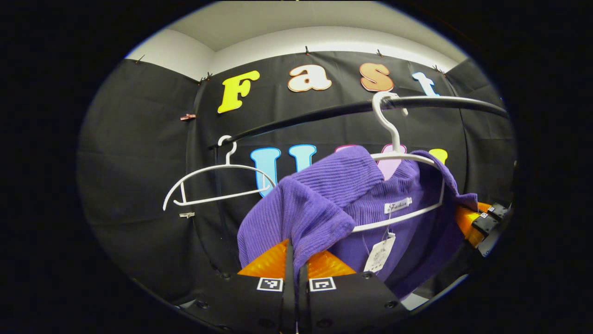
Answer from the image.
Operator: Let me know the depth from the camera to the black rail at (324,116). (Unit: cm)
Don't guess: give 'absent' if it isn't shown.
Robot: about 18.6 cm
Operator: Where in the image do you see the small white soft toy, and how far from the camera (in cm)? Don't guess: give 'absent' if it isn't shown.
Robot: absent
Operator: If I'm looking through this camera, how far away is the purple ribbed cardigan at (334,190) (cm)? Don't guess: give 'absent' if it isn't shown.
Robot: about 14.3 cm
